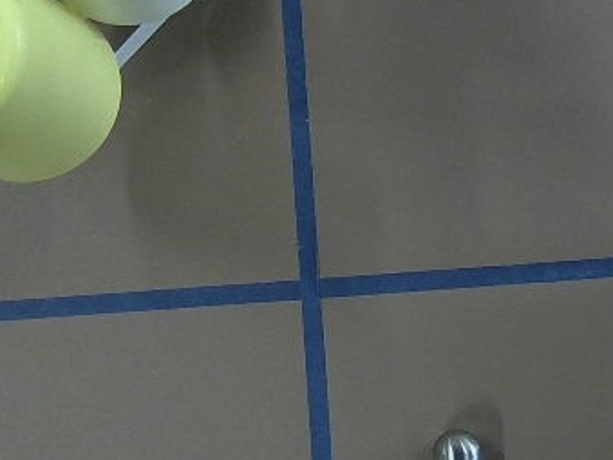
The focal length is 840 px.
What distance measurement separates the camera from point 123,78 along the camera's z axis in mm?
431

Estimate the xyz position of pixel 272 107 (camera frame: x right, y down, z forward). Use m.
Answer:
(-0.017, -0.061, 0.422)

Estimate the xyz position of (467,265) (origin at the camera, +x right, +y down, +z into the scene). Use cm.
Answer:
(7.9, 1.7, 40.9)

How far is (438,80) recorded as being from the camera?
0.412m

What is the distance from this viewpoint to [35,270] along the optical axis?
43.5 cm

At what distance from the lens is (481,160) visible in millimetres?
408

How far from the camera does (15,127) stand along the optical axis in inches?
11.66

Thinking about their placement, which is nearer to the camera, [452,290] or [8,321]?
[452,290]

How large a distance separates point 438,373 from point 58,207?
20.5cm

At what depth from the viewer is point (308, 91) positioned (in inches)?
16.52

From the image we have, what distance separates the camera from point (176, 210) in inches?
16.81

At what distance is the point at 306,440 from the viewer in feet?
1.370

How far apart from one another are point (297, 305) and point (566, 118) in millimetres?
162

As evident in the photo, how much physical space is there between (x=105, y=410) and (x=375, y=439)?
0.437 feet

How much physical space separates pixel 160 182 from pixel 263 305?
80 mm

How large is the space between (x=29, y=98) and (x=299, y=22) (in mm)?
168

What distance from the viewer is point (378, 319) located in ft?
1.358

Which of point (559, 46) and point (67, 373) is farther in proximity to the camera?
point (67, 373)

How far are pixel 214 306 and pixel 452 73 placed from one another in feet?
0.542

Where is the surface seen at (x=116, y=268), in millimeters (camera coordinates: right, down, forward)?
(-93, 19, 430)
